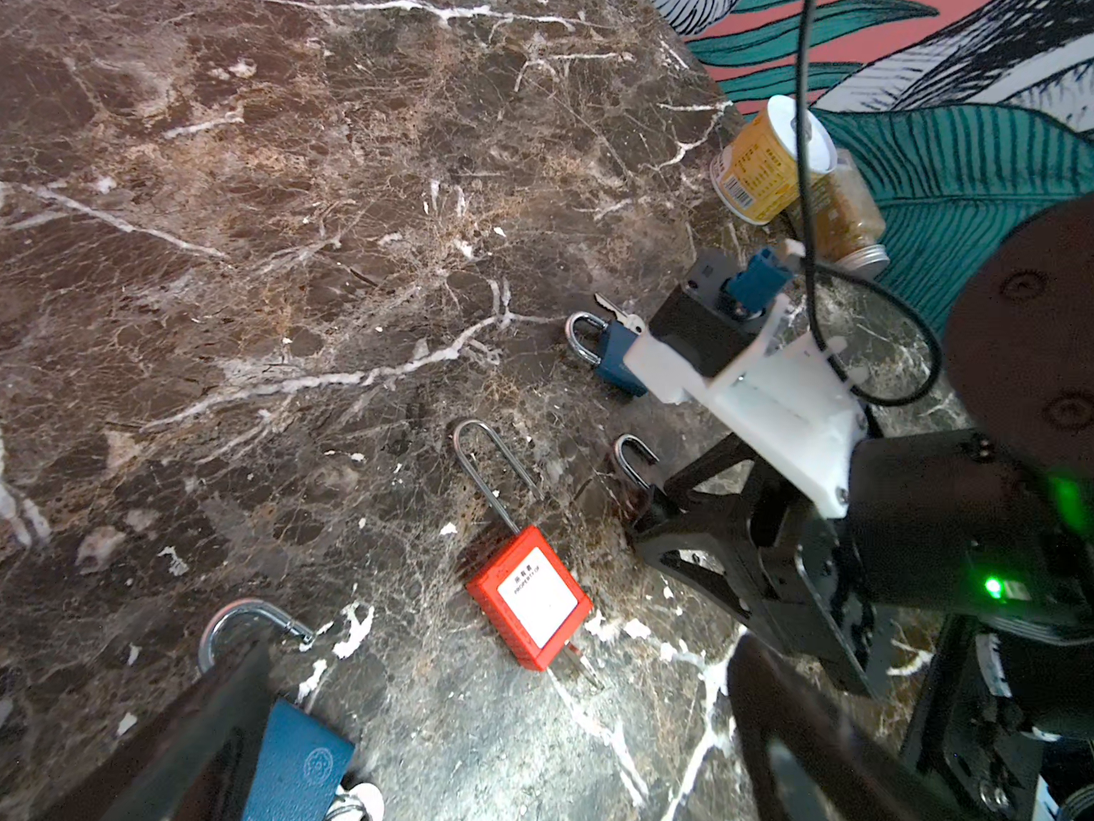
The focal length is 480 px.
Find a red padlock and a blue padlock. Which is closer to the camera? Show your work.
Red padlock: pixel (530, 594), depth ≈ 21.5 cm
Blue padlock: pixel (615, 336), depth ≈ 30.2 cm
Compare the depths: 21.5 < 30.2
Closer to the camera: red padlock
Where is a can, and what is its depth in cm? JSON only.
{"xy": [753, 175], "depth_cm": 40.0}
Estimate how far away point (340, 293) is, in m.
0.258
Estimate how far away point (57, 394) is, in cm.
19.5
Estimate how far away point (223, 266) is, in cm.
24.0
